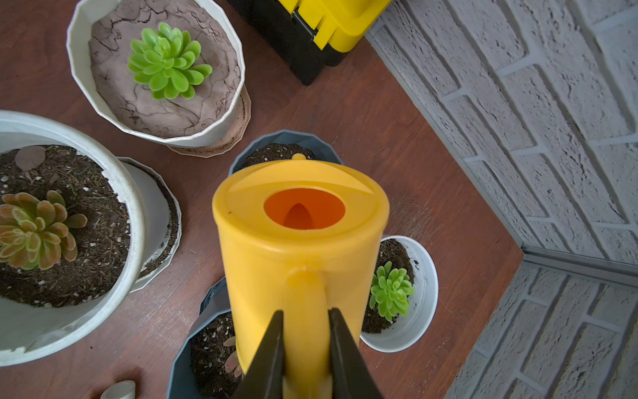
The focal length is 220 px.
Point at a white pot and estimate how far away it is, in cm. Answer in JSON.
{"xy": [395, 338], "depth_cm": 28.7}
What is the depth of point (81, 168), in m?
0.205
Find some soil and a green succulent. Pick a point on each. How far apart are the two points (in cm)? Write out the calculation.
Soil: pixel (74, 281), depth ≈ 20.7 cm
Green succulent: pixel (164, 54), depth ≈ 19.5 cm
Difference in the image plane ≈ 21.1 cm
Depth difference = 20.7 - 19.5 = 1.2 cm
Total distance = √(difference in the image plane² + depth difference²) = √(21.1² + 1.2²) = 21.1 cm
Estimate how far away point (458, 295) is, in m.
0.464
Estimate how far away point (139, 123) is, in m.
0.209
